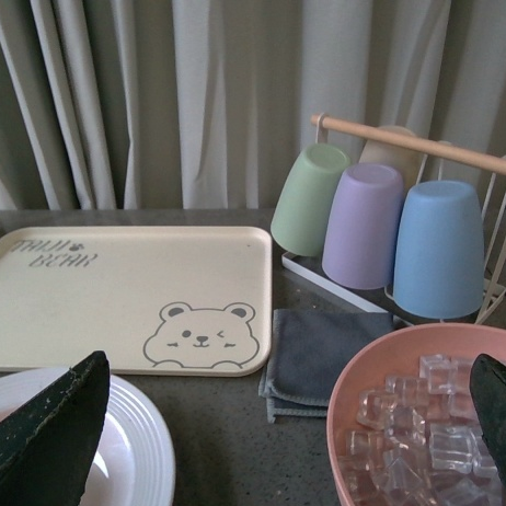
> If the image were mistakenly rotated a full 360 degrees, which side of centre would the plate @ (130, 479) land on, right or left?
Left
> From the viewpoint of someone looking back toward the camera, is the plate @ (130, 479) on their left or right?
Right
